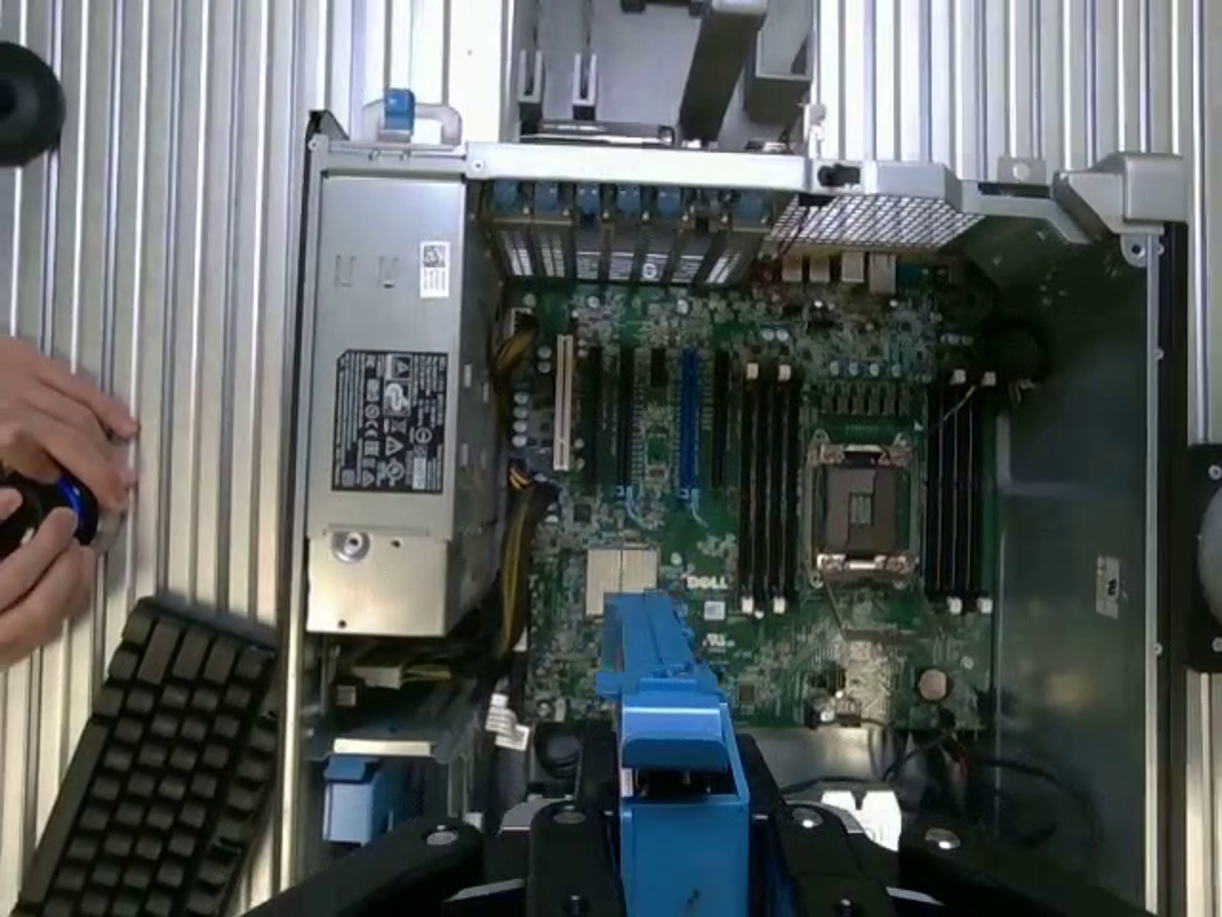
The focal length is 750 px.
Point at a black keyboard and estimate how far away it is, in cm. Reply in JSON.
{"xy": [155, 767], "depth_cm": 46.1}
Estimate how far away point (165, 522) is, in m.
0.501
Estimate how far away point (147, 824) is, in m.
0.459
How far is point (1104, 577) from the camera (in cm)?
39.2
